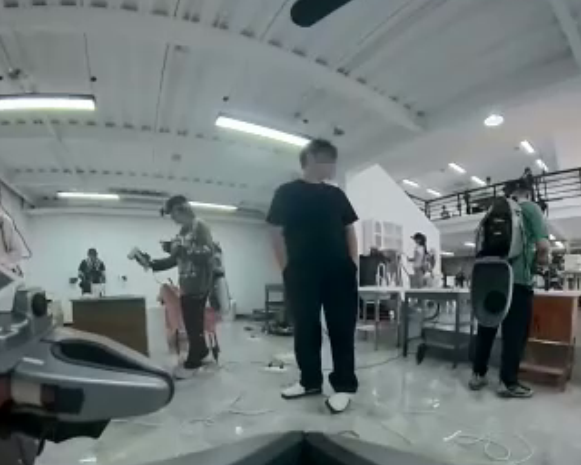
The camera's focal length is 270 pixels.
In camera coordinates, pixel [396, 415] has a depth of 1.40 metres.
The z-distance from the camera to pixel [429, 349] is 2.81 metres.
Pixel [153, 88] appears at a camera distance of 2.84 metres.
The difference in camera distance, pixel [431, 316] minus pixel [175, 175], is -2.27 metres.
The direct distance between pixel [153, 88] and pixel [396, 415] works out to 3.79 metres.
